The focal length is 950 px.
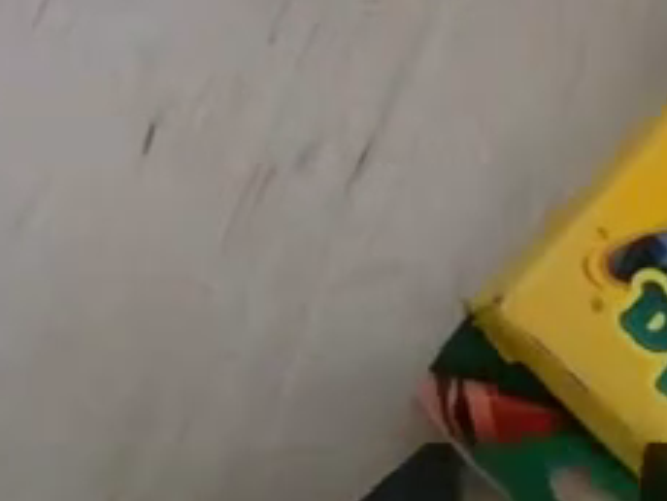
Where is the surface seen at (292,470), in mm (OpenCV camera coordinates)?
(-4, 25, 107)

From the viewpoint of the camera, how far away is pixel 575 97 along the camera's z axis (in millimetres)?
122

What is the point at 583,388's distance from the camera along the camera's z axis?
10.4cm

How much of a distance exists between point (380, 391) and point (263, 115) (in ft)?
0.117

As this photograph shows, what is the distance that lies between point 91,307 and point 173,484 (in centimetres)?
2.2

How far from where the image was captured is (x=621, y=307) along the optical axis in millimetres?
106

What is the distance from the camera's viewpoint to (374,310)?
0.112 metres

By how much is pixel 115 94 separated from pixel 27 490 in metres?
0.045

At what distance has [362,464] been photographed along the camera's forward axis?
0.108m

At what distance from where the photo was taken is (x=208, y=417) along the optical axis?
0.107m

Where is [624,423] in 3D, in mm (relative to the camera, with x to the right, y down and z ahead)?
(33, 20, 103)

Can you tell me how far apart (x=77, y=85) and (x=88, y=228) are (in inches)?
0.66

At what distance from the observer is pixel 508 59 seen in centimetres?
12.2

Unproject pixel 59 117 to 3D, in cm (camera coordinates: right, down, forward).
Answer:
(-3.0, -1.5, 11.3)

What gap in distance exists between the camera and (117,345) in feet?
0.354

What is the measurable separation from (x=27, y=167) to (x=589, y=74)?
0.070 meters

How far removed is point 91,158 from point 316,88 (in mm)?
27

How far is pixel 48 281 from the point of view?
108 millimetres
